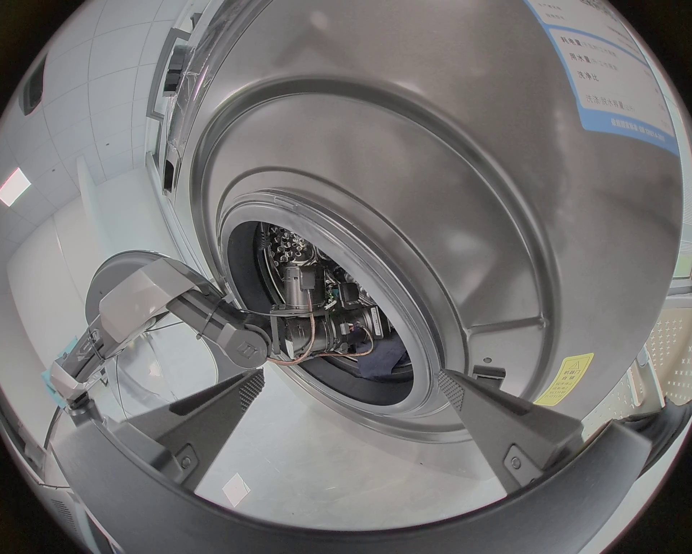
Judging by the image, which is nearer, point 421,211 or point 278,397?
point 421,211

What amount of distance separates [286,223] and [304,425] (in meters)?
0.675

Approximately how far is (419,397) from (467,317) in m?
0.107

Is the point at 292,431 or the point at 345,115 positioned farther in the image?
the point at 292,431

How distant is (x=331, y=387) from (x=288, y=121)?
347 mm

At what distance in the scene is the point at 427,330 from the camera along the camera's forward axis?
0.341ft

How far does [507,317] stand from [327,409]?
0.426 metres

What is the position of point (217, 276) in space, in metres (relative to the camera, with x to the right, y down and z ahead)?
(-0.246, -0.001, 0.314)

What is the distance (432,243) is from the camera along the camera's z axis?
8.0 cm

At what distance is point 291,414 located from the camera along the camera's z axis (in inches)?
22.37

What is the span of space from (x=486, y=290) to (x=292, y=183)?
12.3cm

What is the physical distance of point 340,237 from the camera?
104mm

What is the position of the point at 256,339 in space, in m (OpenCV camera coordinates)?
(-0.108, 0.075, 0.205)

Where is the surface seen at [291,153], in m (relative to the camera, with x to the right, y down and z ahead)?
(-0.032, -0.071, 0.094)

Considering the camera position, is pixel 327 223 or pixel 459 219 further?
pixel 327 223

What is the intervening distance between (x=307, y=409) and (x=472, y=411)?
2.245 feet

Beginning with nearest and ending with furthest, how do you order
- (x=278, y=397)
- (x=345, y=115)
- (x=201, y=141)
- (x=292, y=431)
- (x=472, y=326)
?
(x=345, y=115) < (x=472, y=326) < (x=201, y=141) < (x=292, y=431) < (x=278, y=397)

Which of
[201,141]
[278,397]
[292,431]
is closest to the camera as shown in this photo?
[201,141]

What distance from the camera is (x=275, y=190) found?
119 millimetres

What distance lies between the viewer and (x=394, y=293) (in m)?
0.102

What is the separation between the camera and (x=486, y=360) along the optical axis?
92mm

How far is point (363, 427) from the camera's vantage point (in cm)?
30.2

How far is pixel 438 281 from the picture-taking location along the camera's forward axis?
9.0 cm
